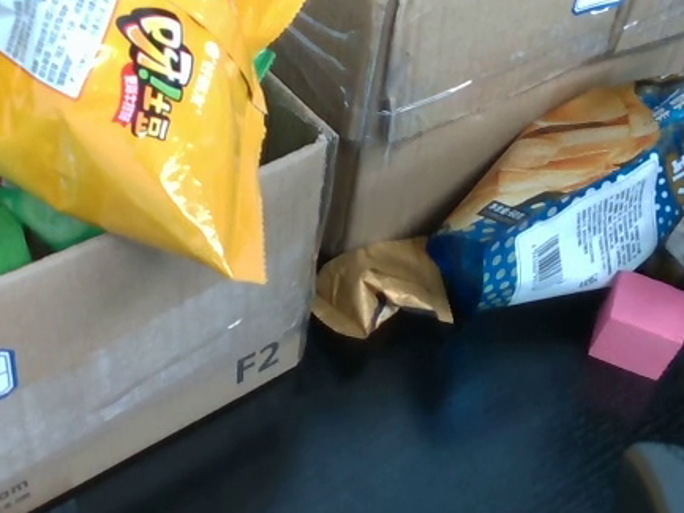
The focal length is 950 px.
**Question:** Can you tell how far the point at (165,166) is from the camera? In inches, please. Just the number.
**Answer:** 12.3

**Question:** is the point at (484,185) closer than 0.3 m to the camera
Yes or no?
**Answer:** no

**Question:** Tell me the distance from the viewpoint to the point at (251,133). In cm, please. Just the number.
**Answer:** 35.8

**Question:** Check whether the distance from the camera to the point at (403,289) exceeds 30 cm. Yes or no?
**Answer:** yes

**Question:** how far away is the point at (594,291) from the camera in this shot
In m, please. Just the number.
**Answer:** 0.569

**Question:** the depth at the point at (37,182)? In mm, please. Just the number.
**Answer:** 334

